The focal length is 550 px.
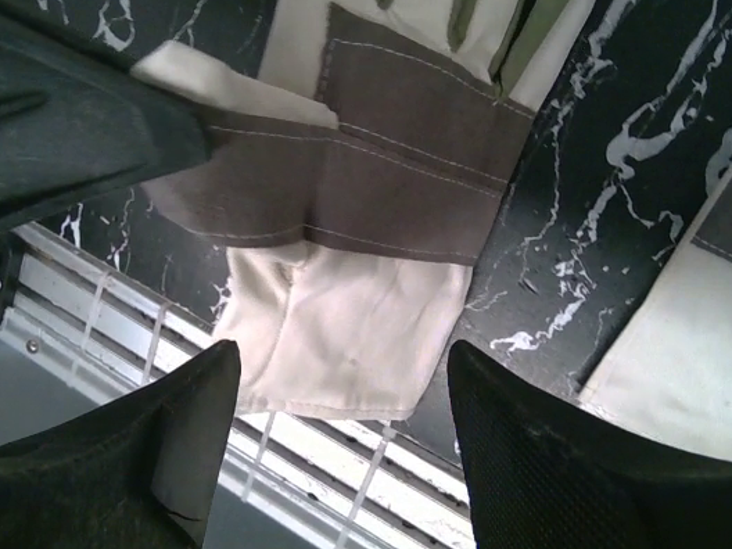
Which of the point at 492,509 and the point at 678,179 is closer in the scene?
the point at 492,509

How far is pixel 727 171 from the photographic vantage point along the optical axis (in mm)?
229

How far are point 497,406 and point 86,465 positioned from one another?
0.069m

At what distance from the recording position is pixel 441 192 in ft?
0.815

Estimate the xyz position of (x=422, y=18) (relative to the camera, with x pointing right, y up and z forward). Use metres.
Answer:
(0.023, 0.107, 0.228)

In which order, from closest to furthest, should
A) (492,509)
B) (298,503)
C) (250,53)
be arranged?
(492,509)
(250,53)
(298,503)

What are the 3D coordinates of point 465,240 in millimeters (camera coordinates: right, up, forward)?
(47, 16, 263)

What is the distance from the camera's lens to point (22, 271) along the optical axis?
36.5 centimetres

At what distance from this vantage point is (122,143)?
0.403 ft

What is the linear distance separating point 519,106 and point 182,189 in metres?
0.166

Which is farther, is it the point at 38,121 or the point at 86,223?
the point at 86,223

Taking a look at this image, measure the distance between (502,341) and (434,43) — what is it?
0.143 metres

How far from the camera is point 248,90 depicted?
13.7cm

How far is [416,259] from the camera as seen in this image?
0.849 ft

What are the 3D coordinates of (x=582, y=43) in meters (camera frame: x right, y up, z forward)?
(0.095, 0.101, 0.240)

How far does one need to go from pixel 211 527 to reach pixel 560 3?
35.6 cm

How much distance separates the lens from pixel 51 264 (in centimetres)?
35.7

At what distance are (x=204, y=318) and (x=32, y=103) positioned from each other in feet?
0.731

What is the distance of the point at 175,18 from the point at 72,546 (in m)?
0.302

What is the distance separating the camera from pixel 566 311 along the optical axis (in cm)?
26.1

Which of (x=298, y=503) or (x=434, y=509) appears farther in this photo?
(x=298, y=503)

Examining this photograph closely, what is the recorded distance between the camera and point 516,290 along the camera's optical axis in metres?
0.267

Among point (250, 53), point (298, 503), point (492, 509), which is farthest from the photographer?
point (298, 503)
